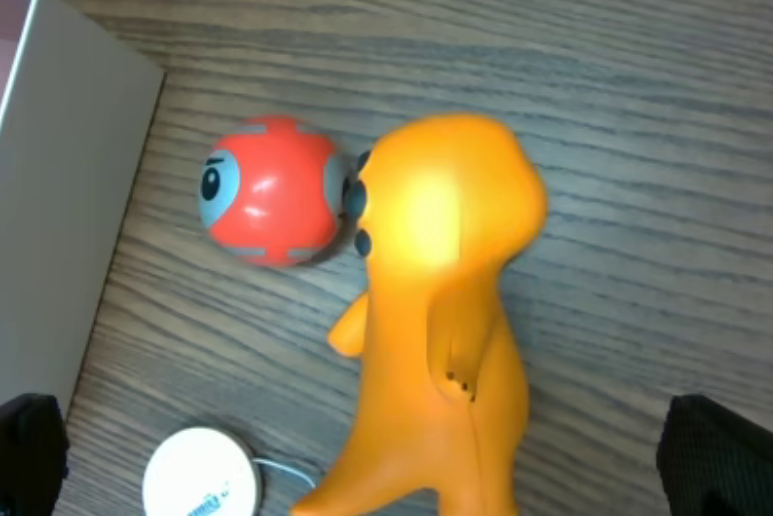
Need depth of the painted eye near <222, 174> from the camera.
0.228 m
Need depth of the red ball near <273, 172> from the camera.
0.226 m
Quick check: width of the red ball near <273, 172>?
0.053 m
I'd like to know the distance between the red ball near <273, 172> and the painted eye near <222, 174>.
0.019 m
